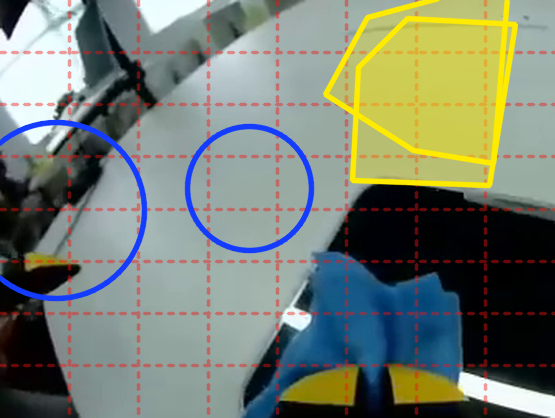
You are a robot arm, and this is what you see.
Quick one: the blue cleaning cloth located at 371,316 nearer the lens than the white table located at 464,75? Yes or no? yes
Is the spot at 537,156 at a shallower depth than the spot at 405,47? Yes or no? yes
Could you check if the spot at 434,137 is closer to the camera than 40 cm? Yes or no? yes
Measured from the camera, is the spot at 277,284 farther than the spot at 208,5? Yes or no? no
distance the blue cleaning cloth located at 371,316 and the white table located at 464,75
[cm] ~24.6 cm
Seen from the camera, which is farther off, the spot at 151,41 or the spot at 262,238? the spot at 151,41
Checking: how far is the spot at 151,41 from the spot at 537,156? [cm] ~502.4 cm
